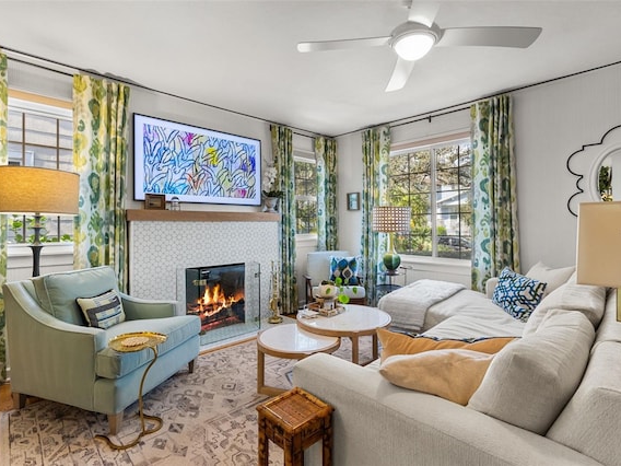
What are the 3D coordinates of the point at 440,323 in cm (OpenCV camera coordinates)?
(108, 75, 280)

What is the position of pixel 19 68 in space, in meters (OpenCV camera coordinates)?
(-2.36, -1.33, 2.73)

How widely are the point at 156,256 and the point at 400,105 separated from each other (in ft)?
10.3

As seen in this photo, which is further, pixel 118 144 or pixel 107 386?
pixel 118 144

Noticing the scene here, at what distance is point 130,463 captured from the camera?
5.61ft

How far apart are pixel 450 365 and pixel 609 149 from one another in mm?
3147

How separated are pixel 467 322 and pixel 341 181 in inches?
122

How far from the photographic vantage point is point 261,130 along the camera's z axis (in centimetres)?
439

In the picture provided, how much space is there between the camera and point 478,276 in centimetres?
373

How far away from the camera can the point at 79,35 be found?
241cm

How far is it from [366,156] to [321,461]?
161 inches

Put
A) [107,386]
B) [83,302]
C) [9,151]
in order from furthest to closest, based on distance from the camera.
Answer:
1. [9,151]
2. [83,302]
3. [107,386]

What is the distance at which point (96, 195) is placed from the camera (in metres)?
2.99

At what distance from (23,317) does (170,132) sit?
7.02ft

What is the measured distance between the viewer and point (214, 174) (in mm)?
3889

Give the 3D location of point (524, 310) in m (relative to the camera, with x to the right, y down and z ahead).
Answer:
(1.78, 0.64, 2.82)

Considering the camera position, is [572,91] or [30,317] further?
[572,91]

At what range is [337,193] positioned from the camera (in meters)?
5.28

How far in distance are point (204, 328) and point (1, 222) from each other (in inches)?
77.5

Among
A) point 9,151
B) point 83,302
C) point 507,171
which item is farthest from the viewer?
point 507,171

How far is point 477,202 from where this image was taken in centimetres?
375

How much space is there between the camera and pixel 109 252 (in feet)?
9.98

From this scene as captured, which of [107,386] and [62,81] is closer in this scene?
[107,386]
